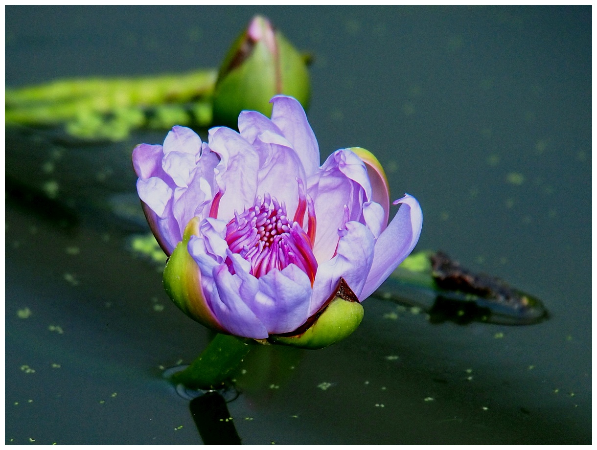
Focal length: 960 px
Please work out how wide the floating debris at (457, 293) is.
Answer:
Around 1 inch.
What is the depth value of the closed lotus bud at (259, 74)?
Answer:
Around 20 inches.
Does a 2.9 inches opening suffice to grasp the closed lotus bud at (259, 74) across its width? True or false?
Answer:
True.
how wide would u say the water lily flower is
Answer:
Around 4 inches.
